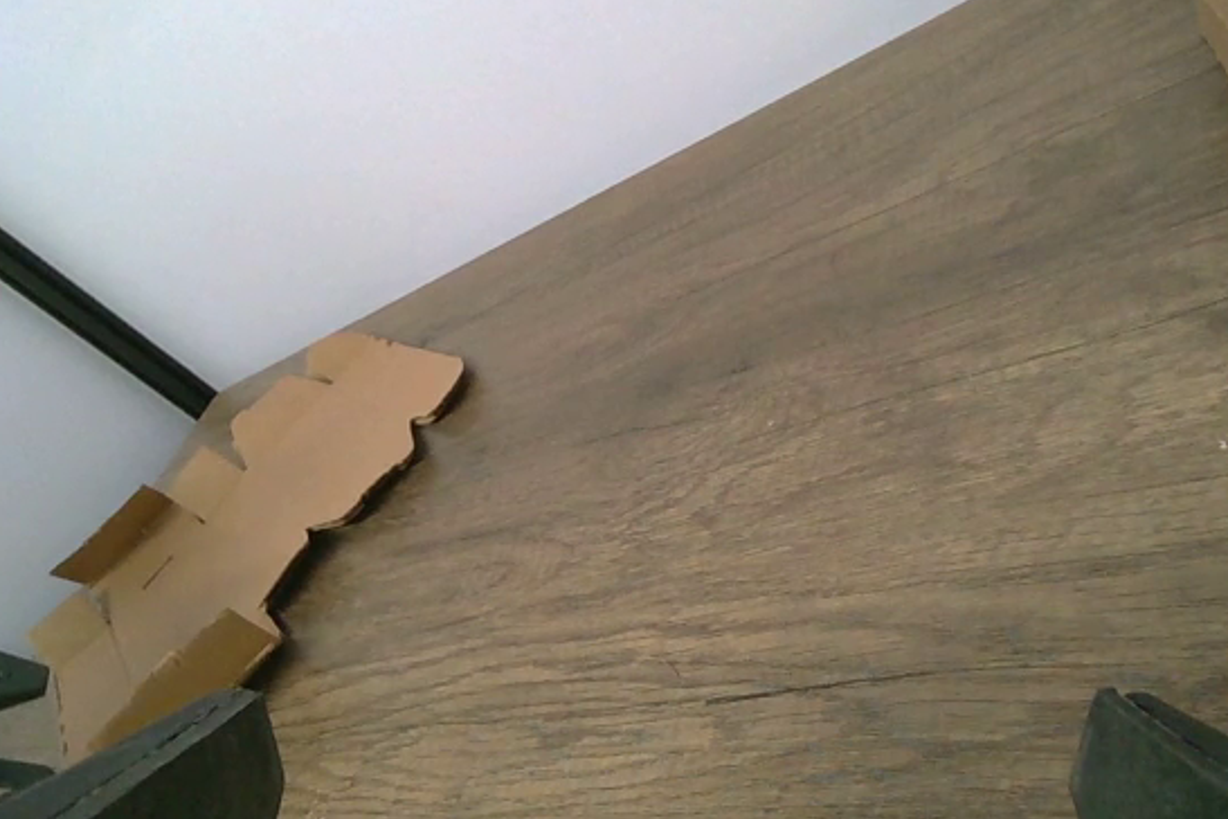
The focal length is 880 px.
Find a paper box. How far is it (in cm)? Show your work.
Position in the image: (165, 624)
Edge pixels: (59, 711), (435, 353)
Size in pixels = √((435 − 59)² + (711 − 353)²) = 519 px
Real size ≈ 34.5 cm
Depth = focal length × real size / size in pixels = 880 × 34.5 / 519 = 58.5 cm
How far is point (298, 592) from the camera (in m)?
0.506
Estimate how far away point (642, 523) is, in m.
0.361
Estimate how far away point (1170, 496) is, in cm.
23.4
